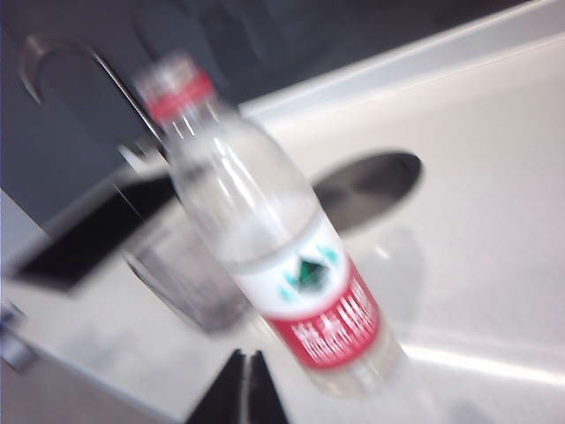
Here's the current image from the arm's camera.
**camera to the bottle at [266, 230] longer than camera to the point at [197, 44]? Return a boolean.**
false

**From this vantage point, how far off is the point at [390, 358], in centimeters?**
~25.2 cm

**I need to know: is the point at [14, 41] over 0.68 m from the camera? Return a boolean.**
true

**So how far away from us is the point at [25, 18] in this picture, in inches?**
~42.4 in

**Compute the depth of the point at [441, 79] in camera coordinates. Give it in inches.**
~24.0 in

